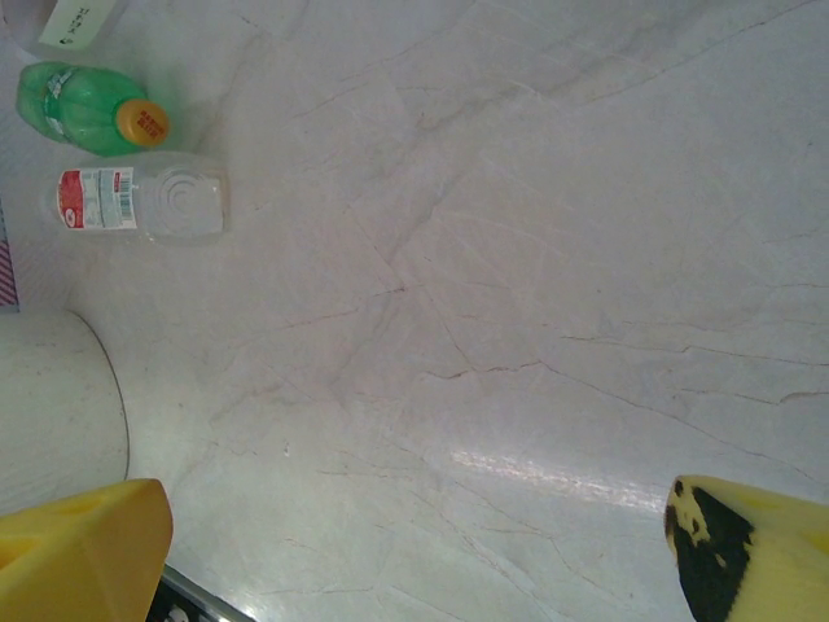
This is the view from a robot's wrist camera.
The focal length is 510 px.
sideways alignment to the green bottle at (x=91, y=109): 22.2 centimetres to the left.
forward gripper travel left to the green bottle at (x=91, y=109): 30.5 centimetres.
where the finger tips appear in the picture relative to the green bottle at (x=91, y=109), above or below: Below.
